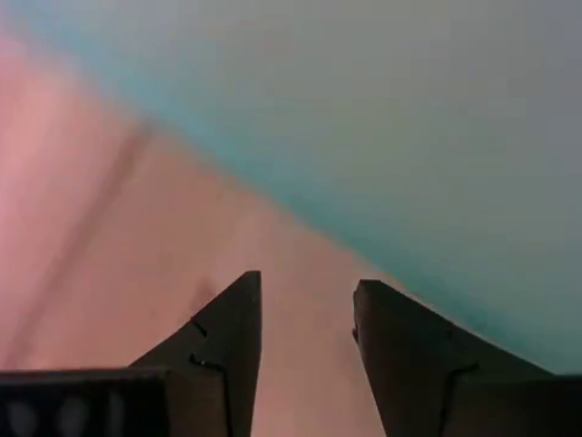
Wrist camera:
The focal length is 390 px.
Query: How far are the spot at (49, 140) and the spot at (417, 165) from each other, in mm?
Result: Close to 132 millimetres.
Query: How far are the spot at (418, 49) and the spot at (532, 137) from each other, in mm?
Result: Close to 51 millimetres.
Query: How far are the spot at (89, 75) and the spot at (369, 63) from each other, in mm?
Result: Close to 101 millimetres.
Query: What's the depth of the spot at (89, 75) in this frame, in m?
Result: The camera is 0.140 metres from the spot at (89, 75).
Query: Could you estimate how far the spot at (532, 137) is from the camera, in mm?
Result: 140 millimetres.
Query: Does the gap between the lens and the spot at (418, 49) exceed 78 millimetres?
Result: yes
